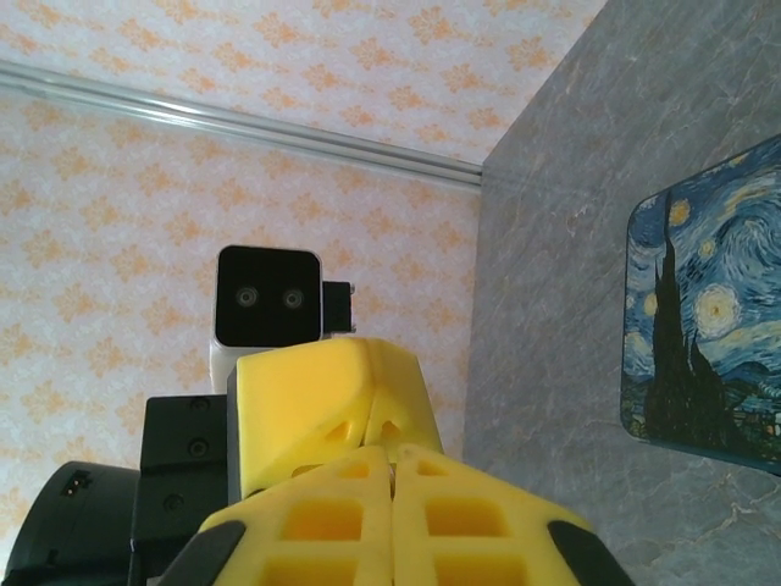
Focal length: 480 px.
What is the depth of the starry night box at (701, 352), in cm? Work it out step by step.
Real size: about 12.6 cm
Edge pixels: (701, 173), (701, 453)
Size in pixels = 453 - 173 = 280 px
Distance = focal length * real size / size in pixels = 480 * 12.6 / 280 = 21.6 cm
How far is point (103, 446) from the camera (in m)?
0.668
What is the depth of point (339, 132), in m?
0.808
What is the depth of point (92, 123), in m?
0.761
